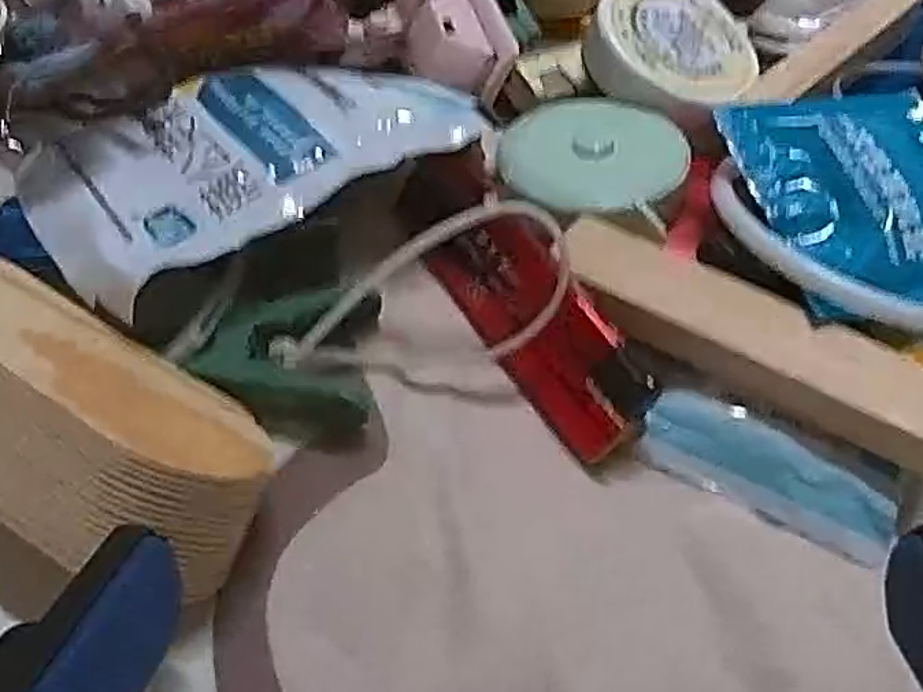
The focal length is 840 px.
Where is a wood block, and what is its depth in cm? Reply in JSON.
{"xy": [837, 381], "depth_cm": 15.4}
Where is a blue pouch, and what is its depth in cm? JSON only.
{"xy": [860, 184], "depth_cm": 18.0}
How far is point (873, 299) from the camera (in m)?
0.159
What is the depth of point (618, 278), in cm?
17.5
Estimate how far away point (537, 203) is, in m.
0.193
